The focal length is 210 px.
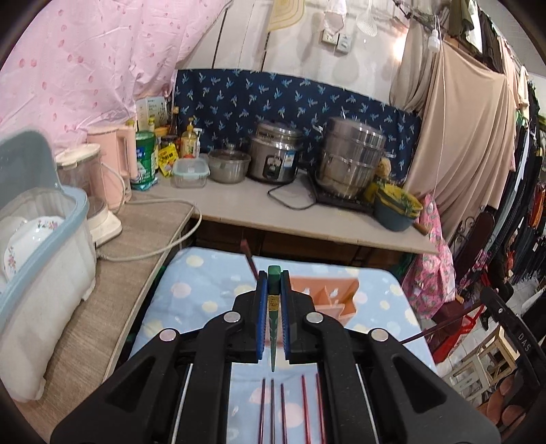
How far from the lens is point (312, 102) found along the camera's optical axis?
3.150ft

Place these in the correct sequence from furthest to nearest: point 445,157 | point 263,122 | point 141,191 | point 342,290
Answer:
point 445,157 → point 263,122 → point 141,191 → point 342,290

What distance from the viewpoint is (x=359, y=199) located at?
2.928ft

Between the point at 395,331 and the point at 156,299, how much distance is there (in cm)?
57.5

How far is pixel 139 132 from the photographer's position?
624 mm

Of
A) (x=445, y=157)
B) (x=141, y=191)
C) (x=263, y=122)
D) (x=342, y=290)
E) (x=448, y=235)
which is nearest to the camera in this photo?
(x=342, y=290)

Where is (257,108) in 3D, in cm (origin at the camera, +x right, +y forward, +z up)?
(-8.7, 99.0, 59.6)

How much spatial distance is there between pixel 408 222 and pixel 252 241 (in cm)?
67.5

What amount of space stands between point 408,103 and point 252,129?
0.962 metres

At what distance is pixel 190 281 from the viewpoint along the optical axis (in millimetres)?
456

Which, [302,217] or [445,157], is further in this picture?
[445,157]

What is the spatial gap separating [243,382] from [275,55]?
136.2 centimetres

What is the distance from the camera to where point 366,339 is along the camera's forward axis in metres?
0.066

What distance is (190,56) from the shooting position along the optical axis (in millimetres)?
859

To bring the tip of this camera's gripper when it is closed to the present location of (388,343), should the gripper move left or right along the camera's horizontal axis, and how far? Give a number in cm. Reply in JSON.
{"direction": "right", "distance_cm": 4.2}

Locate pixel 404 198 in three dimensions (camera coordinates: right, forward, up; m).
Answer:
(0.539, 0.742, 0.092)

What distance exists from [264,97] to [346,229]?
775 mm

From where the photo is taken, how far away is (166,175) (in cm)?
81.8

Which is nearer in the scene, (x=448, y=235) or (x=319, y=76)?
(x=319, y=76)

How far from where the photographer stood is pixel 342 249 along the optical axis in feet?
2.824

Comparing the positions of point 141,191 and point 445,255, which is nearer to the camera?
point 141,191

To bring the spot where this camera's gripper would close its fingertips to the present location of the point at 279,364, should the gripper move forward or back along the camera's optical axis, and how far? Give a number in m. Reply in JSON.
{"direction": "forward", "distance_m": 0.195}

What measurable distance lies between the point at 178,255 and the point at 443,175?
4.731ft

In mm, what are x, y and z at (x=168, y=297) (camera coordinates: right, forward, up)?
(-232, 399, -169)

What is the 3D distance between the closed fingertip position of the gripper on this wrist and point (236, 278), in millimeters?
392

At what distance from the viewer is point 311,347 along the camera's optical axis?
0.220ft

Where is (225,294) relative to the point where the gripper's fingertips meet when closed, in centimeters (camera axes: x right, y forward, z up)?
(-10.9, 31.9, -13.2)
